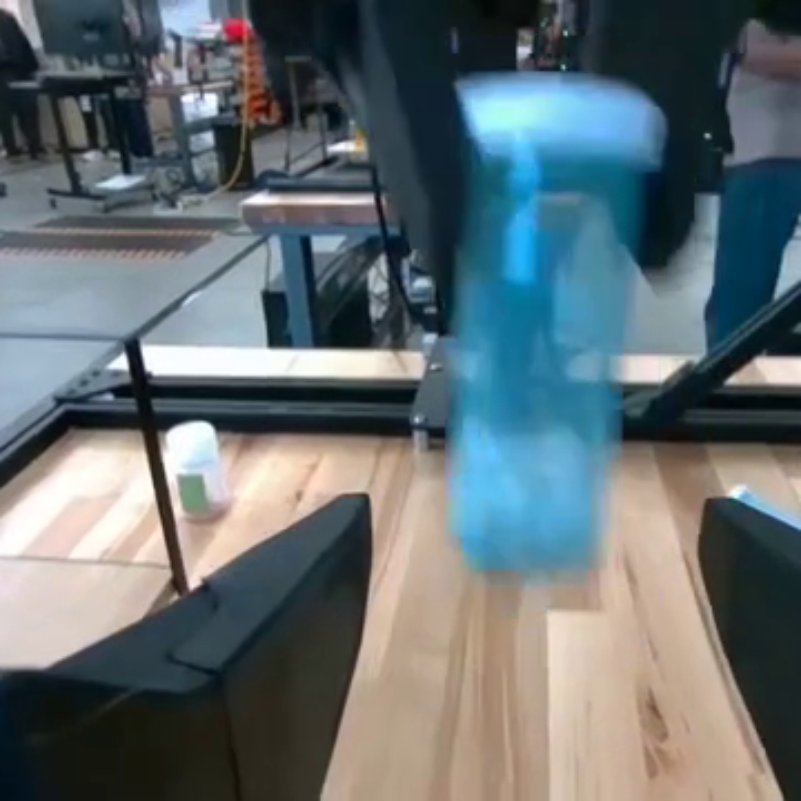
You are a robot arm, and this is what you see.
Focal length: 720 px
Query: the move, not forward, that aims the claw at the teal bottle located at column 539, row 334? [mm]
Result: 2 mm to the left and 29 mm up.
Query: How far does the hand have to reach forward to get level with the teal bottle located at column 539, row 334? [mm]
Result: 8 mm.
